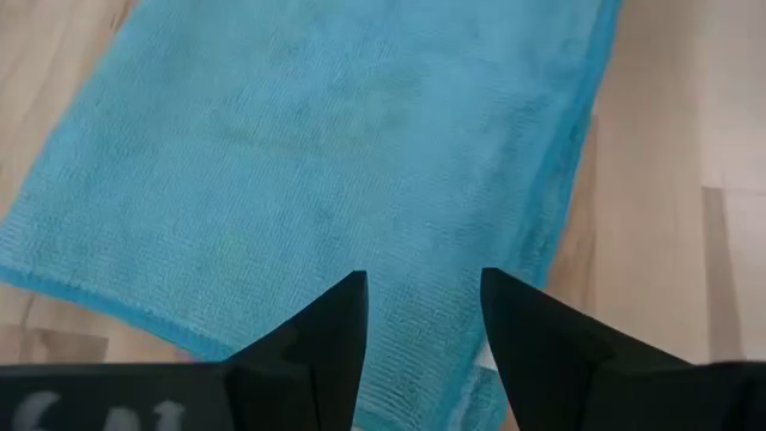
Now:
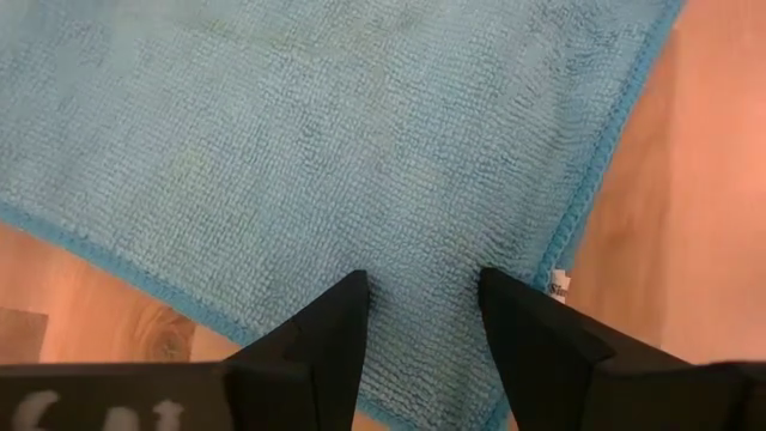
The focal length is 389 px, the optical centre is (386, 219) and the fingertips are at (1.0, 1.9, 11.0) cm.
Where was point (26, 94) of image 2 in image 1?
[97, 202]
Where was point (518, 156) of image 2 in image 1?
[485, 222]
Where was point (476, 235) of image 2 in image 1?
[458, 283]
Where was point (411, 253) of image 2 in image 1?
[408, 301]
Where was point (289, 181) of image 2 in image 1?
[309, 253]
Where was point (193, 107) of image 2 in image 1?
[228, 200]
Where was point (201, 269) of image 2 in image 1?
[245, 329]
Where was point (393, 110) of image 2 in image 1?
[386, 193]
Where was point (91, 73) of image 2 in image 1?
[144, 181]
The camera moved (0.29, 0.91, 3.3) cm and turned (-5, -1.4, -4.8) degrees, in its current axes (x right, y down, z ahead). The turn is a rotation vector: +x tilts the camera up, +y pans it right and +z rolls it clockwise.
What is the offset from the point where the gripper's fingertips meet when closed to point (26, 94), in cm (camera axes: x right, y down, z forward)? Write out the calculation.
Match in image 1: (97, 202)
Lens distortion: small
With the camera's turn undone = (97, 202) rotated by (5, 1.4, 4.8) degrees = (112, 145)
Shift in x = 112 − 26 = 86 px
Pixels from centre = 112 − 386 = -274 px
Depth = (focal length × move right − pixels from centre × move ahead) / shift = (389 × 0.29 − (-274) × 3.3) / 86 = (112.81 − (-904.2)) / 86 = 1017.01 / 86 = 11.8 cm
Right of the camera ≈ -11.1 cm
Down from the camera ≈ -3.9 cm
From the fingertips = (right, down, depth) − fingertips = (-11.1, -3.9, 11.8) − (1.0, 1.9, 11.0) = (-12.1, -5.8, 0.8) cm
Between the fingers? no
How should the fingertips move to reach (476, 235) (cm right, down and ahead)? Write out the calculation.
Match in image 1: (458, 283)
Lens distortion: small
With the camera's turn undone = (458, 283) rotated by (5, 1.4, 4.8) degrees = (463, 255)
Shift in y = 255 − 235 = 20 px
Pixels from centre = 255 − 219 = 36 px
Depth = (focal length × move down − pixels from centre × move ahead) / shift = (389 × 0.91 − 36 × 3.3) / 20 = (353.99 − 118.8) / 20 = 235.19 / 20 = 11.8 cm
Right of the camera = (x − centre x) × depth / focal length = (476 − 386) × 11.8 / 389 = 2.7 cm
Down from the camera = (y − centre y) × depth / focal length = (235 − 219) × 11.8 / 389 = 0.5 cm
From the fingertips = (right, down, depth) − fingertips = (2.7, 0.5, 11.8) − (1.0, 1.9, 11.0) = (1.7, -1.4, 0.8) cm
Between the fingers? maybe
